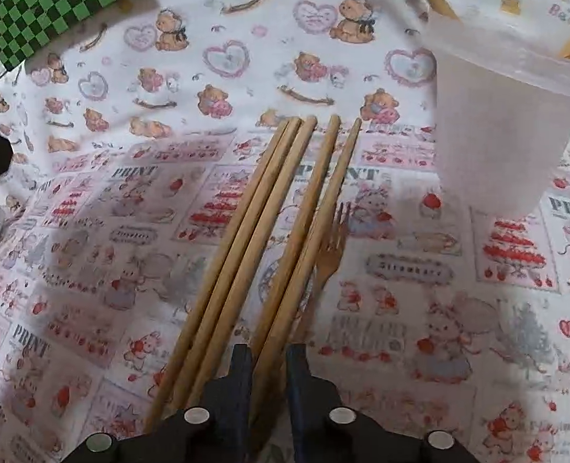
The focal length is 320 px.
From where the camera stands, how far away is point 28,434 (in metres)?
0.117

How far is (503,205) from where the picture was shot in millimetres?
154

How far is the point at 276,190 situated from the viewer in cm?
20.0

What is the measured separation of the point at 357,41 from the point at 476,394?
0.701ft

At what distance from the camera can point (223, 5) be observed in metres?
0.180

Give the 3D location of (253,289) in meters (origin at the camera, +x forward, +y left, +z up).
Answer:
(0.159, 0.016, -0.029)

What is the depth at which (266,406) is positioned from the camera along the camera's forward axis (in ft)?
0.391

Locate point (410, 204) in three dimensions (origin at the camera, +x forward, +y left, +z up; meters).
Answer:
(0.177, -0.073, 0.017)

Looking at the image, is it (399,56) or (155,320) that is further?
(399,56)

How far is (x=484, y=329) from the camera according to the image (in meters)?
0.121

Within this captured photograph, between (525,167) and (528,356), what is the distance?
92 millimetres

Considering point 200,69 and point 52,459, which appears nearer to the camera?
point 52,459

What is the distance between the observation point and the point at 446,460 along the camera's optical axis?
5.3 cm

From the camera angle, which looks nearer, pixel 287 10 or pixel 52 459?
pixel 52 459

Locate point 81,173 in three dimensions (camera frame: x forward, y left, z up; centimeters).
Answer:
(29.1, 21.5, 6.8)

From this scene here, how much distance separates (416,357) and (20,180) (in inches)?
22.25

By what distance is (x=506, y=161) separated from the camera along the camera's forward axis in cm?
13.2

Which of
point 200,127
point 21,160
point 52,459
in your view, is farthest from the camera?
point 21,160

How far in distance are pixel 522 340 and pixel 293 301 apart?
0.115 meters

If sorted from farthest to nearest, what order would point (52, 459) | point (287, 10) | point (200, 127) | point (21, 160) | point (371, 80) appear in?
point (21, 160) > point (200, 127) > point (371, 80) > point (287, 10) > point (52, 459)

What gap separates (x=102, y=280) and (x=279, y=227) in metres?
0.120

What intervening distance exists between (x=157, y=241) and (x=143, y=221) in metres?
0.029

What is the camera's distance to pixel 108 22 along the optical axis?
188 mm
